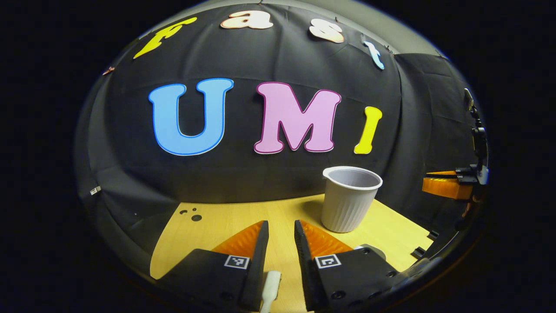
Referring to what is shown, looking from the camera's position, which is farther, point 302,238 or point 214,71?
point 214,71

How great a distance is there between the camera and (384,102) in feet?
1.52

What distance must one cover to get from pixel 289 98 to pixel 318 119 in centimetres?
12.6

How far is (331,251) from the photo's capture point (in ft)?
0.23

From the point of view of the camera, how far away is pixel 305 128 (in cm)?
42.2

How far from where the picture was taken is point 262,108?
37.3 centimetres

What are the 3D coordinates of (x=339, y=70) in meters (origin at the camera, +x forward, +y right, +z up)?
(0.374, 0.227, 0.370)

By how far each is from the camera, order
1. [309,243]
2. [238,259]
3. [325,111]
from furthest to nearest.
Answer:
[325,111] → [309,243] → [238,259]

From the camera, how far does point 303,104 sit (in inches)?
15.28

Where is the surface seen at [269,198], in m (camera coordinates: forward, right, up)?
(0.513, -0.034, -0.169)

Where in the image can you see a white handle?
[269, 287]

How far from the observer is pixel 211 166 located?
407 mm

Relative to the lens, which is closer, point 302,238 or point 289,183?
point 302,238

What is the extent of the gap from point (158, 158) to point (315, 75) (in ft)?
1.99

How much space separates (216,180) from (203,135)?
17.5 centimetres

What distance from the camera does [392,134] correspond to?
0.54 metres

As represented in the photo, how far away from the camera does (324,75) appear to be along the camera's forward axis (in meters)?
0.37

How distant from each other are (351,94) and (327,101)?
11.5 cm

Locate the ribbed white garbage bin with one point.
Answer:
(349, 200)

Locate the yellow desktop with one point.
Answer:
[226, 221]
